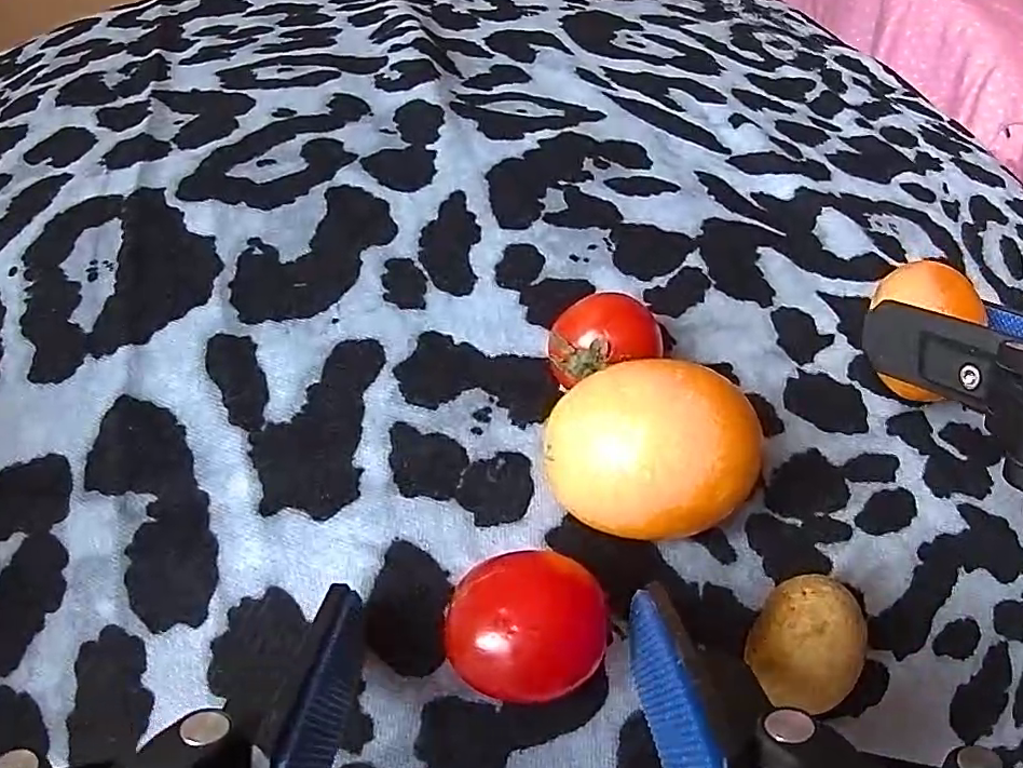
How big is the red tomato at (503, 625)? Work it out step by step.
True size ≈ 2.8 cm
Edge pixels: (444, 625), (607, 625)
Size in pixels = 607 - 444 = 163 px
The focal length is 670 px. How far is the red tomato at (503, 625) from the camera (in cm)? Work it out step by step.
Depth = focal length * true size / size in pixels = 670 * 2.8 / 163 = 11.5 cm
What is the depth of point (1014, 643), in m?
0.127
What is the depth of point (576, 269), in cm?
18.5
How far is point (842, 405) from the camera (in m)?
0.164
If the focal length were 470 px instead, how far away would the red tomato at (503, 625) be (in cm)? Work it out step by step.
Depth = focal length * true size / size in pixels = 470 * 2.8 / 163 = 8.1 cm
